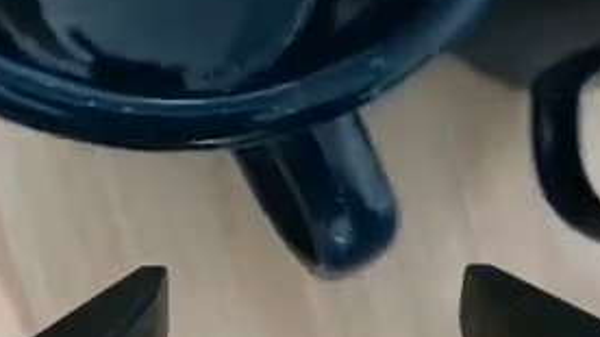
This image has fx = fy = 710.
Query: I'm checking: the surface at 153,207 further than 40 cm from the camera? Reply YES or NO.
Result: NO
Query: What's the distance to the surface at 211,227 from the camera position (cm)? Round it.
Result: Its depth is about 17 cm.
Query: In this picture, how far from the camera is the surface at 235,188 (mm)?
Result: Estimated at 174 mm.
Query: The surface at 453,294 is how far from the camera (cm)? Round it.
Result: Somewhere near 19 cm.
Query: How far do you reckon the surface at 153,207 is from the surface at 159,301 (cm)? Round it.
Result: Estimated: 8 cm.
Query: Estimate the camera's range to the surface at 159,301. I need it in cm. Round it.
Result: Estimated at 9 cm.
